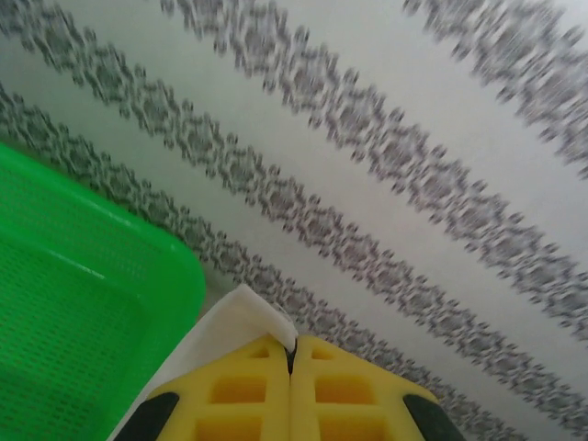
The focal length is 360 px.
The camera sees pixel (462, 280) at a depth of 45.9 cm.
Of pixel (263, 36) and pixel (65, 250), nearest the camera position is pixel (263, 36).
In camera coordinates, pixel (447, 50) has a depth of 31.6 cm.
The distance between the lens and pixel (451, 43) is 31.3 cm.
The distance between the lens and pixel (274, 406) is 6.0 cm.
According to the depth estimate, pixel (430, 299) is 48.7 cm from the camera.
